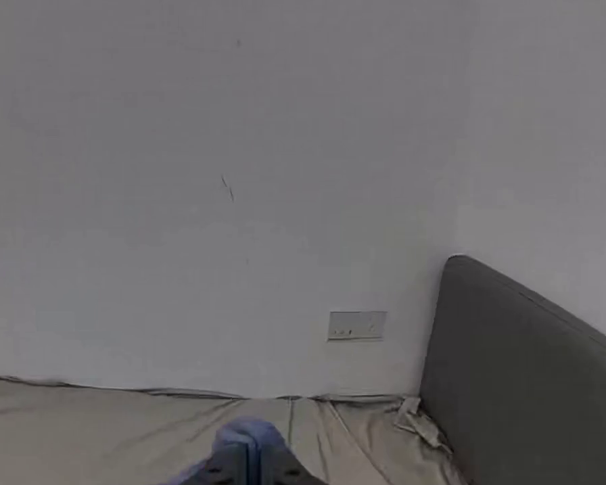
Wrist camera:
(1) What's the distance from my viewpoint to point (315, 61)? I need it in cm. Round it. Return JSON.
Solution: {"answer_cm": 96}
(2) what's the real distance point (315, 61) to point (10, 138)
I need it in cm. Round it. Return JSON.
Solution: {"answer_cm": 89}
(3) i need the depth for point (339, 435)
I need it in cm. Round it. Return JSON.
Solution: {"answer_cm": 99}
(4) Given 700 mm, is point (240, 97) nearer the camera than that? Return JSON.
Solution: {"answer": false}
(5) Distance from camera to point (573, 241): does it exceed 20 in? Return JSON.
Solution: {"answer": true}
